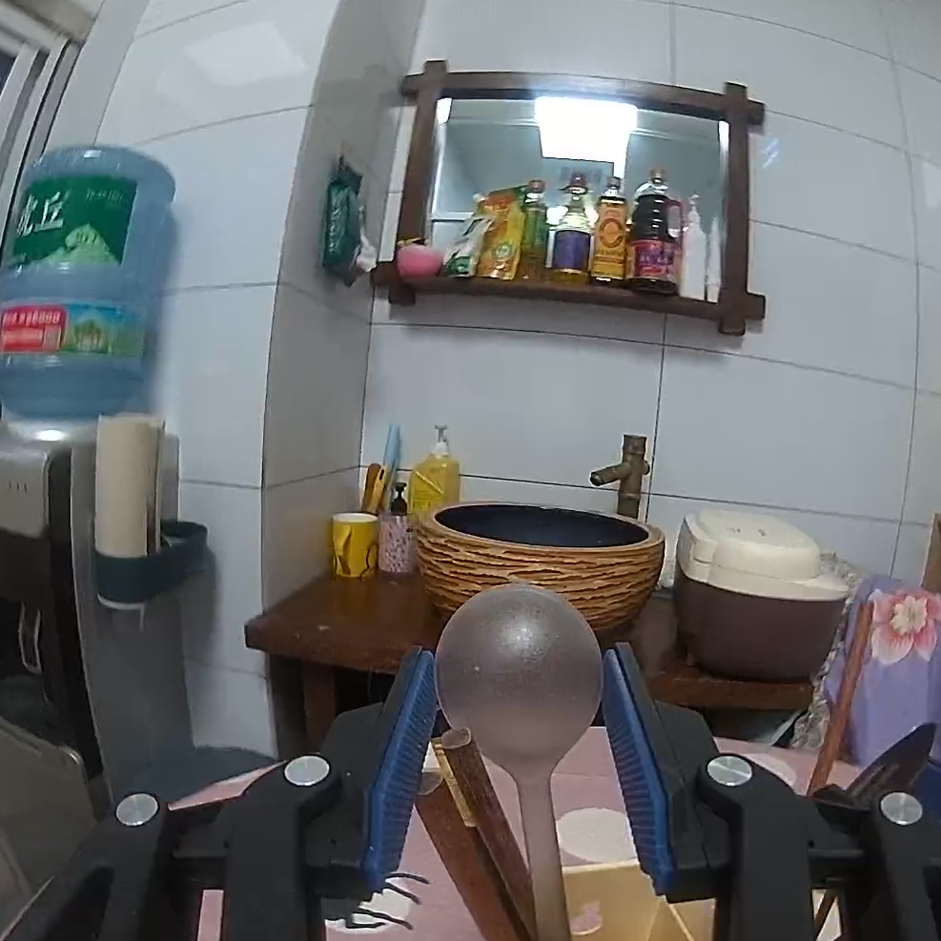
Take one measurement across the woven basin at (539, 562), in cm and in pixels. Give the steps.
True size ≈ 33.8 cm
Edge pixels: (418, 542), (654, 587)
Size in the image = √((654 − 418)² + (587 − 542)²) = 240 px
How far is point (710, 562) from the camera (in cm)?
69.4
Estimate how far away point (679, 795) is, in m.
0.076
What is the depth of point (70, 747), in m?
0.576
